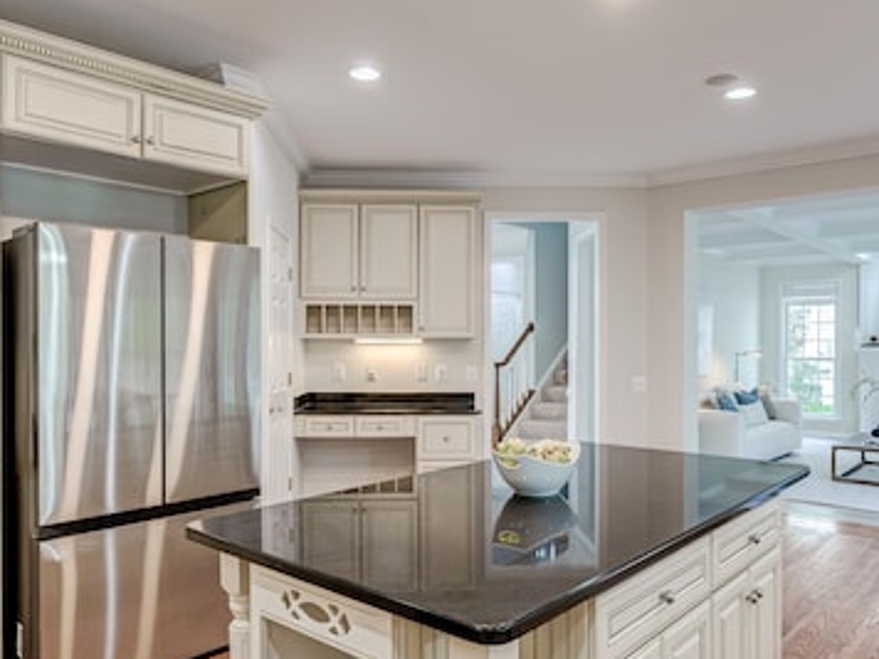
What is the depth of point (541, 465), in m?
2.07
